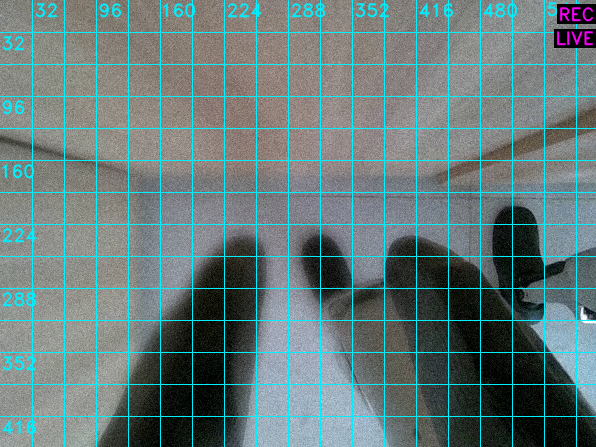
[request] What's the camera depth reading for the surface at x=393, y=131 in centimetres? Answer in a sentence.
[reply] As far as I can tell, the surface at x=393, y=131 is 34.0 cm from the camera.
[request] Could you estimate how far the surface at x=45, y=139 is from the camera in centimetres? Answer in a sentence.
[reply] The range from the camera to the surface at x=45, y=139 is 37.9 cm.
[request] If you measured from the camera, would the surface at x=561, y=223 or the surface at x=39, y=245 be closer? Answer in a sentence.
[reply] Of the surface at x=39, y=245 and the surface at x=561, y=223, the one nearer the lens is the surface at x=39, y=245.
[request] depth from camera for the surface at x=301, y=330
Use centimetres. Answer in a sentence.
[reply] The picture puts the surface at x=301, y=330 at a depth of 67.0 cm.
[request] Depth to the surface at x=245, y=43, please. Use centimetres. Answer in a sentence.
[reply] The z-distance from the camera to the surface at x=245, y=43 is 17.9 cm.
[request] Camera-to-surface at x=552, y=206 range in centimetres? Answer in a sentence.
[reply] The estimated depth of the surface at x=552, y=206 from the camera is 64.6 cm.
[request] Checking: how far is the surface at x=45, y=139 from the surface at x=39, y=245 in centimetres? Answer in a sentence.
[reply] The distance of the surface at x=45, y=139 from the surface at x=39, y=245 is about 12.5 cm.
